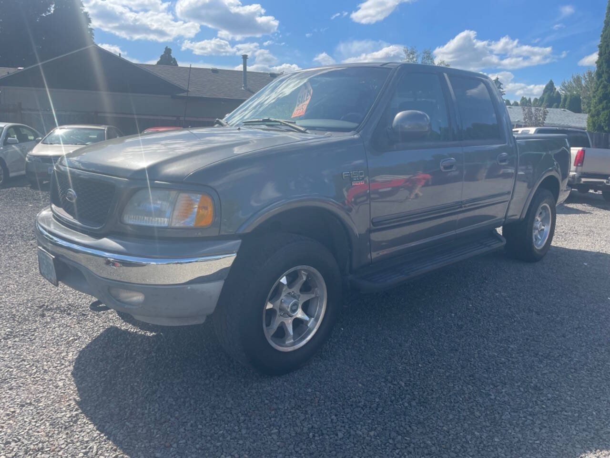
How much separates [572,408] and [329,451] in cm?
147

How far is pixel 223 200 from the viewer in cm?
271

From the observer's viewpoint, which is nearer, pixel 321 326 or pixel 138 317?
pixel 138 317

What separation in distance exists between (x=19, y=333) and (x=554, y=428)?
3512 millimetres

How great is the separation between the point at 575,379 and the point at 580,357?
388 mm

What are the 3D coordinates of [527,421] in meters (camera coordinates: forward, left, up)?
(2.72, -1.21, -1.04)

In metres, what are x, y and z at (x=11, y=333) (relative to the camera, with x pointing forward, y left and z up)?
(3.58, 2.10, -0.75)

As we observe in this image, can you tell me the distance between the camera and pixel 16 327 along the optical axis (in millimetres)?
3674

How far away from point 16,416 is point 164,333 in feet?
3.75

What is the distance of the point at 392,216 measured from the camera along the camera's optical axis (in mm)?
3635

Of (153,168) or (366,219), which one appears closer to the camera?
(153,168)

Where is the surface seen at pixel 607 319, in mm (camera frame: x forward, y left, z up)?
(4211, -2548, -760)

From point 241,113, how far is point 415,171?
1.68 meters

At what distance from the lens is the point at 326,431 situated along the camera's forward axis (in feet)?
8.49

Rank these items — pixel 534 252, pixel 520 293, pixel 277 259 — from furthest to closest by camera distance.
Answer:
pixel 534 252 → pixel 520 293 → pixel 277 259

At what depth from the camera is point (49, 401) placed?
278 centimetres

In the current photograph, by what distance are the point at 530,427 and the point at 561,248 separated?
4.64m

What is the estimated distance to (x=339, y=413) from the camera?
108 inches

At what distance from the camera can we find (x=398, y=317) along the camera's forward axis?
4062 millimetres

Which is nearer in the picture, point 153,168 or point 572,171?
point 153,168

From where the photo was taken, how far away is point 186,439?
2.51 metres

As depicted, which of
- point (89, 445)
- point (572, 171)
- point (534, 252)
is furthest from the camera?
point (572, 171)

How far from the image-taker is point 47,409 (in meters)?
2.71
